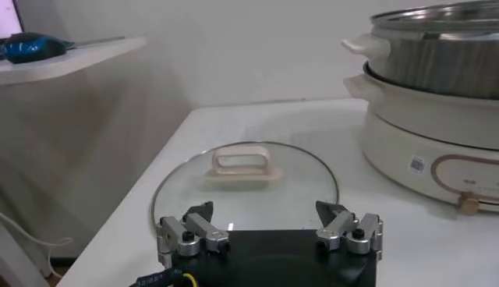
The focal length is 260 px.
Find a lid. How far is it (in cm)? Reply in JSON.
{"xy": [263, 180], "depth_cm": 41.5}
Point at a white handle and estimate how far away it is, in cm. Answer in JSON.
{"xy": [368, 45], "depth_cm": 33.0}
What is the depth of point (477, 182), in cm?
29.2
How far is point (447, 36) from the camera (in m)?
0.256
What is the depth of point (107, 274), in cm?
29.7
